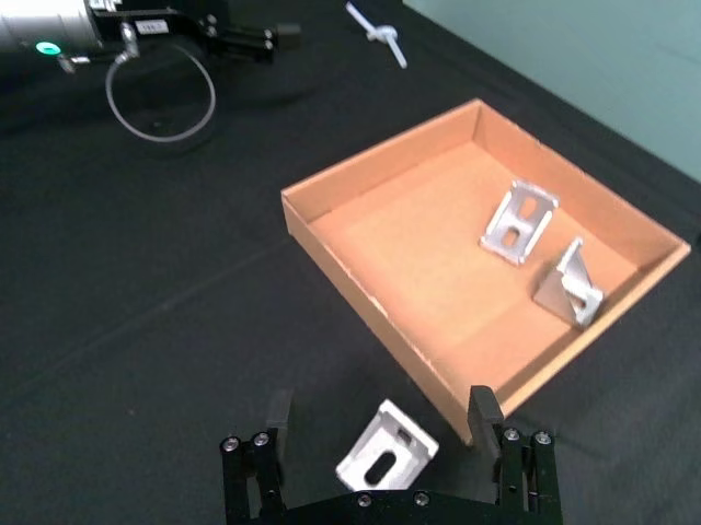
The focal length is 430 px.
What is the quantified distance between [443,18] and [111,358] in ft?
2.959

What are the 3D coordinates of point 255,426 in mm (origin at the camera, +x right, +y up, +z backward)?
(-55, -96, -253)

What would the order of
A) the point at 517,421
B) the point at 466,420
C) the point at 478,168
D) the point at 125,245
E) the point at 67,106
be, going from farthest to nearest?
the point at 67,106
the point at 478,168
the point at 125,245
the point at 517,421
the point at 466,420

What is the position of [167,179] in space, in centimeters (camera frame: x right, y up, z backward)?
(-15.6, 7.2, -36.7)

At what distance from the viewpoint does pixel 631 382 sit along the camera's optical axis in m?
0.275

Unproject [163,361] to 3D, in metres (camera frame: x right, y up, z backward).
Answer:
(-0.119, -0.063, -0.274)

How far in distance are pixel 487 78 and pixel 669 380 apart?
34.1 centimetres

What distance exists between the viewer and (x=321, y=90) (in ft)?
1.473

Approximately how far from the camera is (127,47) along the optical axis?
31.5cm

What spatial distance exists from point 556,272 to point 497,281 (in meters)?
0.046

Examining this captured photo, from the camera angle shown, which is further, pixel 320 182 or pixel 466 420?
pixel 320 182

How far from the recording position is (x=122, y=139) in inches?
15.55

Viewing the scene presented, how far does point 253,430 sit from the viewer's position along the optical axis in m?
0.251

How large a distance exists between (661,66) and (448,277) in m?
0.569

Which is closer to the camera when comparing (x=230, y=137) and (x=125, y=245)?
(x=125, y=245)

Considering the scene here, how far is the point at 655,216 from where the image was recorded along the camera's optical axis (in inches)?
14.13

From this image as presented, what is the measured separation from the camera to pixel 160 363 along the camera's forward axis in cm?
27.3

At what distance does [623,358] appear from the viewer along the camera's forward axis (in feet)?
0.934

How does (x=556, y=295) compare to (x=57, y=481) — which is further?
(x=556, y=295)

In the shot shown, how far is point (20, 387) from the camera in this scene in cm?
26.2

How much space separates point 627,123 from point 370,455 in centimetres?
72.0

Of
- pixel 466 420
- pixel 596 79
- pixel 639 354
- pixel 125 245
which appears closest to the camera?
pixel 466 420

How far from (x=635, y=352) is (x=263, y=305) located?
10.00 inches
